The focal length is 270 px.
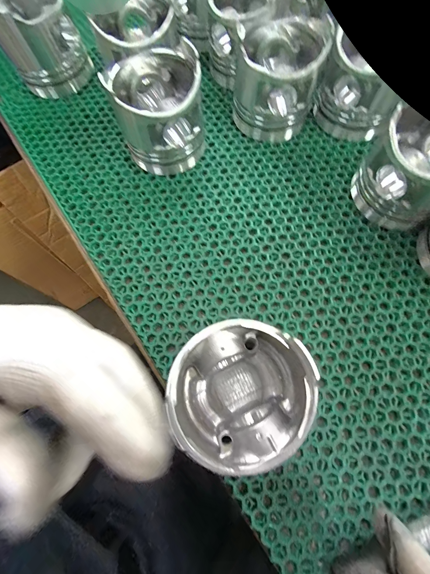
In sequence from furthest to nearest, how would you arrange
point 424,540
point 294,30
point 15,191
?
1. point 15,191
2. point 294,30
3. point 424,540

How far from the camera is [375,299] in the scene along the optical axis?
25.8cm

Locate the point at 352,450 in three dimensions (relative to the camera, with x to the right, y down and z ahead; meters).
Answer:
(0.113, 0.134, 0.220)

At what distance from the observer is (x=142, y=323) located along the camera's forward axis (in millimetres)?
260

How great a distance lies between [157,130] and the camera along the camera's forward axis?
259 millimetres

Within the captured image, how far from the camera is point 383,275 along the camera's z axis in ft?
0.871

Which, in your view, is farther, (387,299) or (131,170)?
(131,170)

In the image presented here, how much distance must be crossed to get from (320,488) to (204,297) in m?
0.184

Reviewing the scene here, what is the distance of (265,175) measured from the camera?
0.309 meters

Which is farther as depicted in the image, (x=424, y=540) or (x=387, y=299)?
(x=387, y=299)

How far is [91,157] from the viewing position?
1.068ft

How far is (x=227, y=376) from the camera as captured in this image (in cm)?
22.9

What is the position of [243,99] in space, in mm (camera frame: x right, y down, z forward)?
(32, -213, 306)

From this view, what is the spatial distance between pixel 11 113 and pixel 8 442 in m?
0.424

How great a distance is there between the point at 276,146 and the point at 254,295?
0.188m

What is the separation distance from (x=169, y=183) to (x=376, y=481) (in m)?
0.341

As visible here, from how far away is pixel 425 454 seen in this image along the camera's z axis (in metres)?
0.217

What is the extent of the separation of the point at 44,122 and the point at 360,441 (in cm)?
49.0

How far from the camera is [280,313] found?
0.258 m

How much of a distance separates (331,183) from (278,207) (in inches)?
2.67

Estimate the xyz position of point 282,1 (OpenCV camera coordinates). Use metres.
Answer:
(0.070, -0.298, 0.281)

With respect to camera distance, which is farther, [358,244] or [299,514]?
[358,244]

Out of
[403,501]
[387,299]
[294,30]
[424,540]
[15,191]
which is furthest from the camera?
[15,191]
